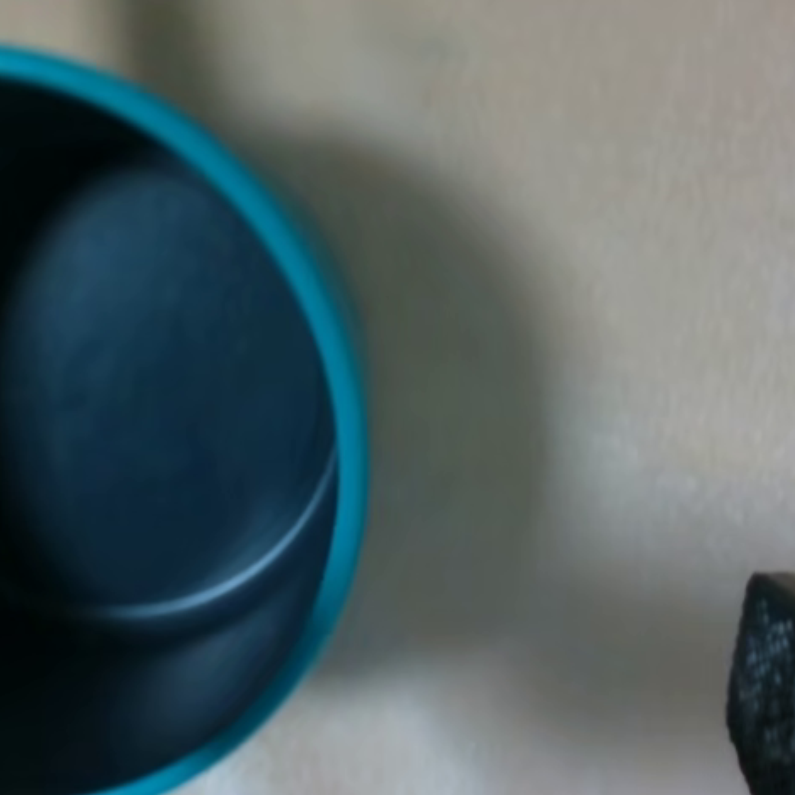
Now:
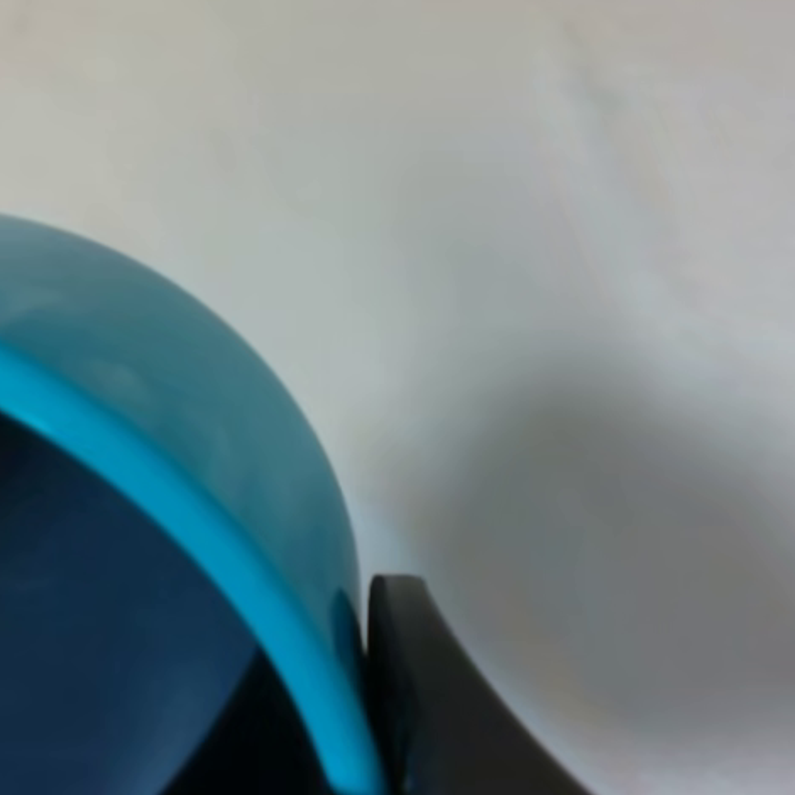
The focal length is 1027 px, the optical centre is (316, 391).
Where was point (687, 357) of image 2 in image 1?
[586, 417]
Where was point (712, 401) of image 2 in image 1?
[632, 480]
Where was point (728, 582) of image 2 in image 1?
[681, 744]
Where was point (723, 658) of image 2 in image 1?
out of view
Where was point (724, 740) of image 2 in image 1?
out of view
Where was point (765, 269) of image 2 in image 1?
[695, 273]
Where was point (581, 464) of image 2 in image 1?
[443, 585]
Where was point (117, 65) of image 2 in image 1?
out of view
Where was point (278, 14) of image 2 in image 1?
out of view
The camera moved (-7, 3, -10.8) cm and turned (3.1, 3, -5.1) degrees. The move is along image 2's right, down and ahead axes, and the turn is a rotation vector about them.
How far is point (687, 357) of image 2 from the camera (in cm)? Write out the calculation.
Match in image 1: (586, 417)
Lens distortion: small
Corrected for the turn = (586, 417) rotated by (-3.1, -3, 5.1) degrees = (524, 493)
Parallax in x = 524 − 687 = -163 px
Pixels from centre = 524 − 316 = 208 px
Depth = (focal length × move right − pixels from centre × move ahead) ÷ parallax = (1027 × (-7) − 208 × (-10.8)) ÷ (-163) = (-7189 − (-2246.4)) ÷ (-163) = -4942.6 ÷ (-163) = 30.3 cm
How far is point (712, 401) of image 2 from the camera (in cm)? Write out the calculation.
Match in image 1: (632, 480)
Lens distortion: small
Corrected for the turn = (632, 480) rotated by (-3.1, -3, 5.1) degrees = (565, 560)
Parallax in y = 560 − 401 = 159 px
Pixels from centre = 560 − 391 = 169 px
Depth = (focal length × move down − pixels from centre × move ahead) ÷ parallax = (1027 × 3 − 169 × (-10.8)) ÷ 159 = (3081 − (-1825.2)) ÷ 159 = 4906.2 ÷ 159 = 30.9 cm
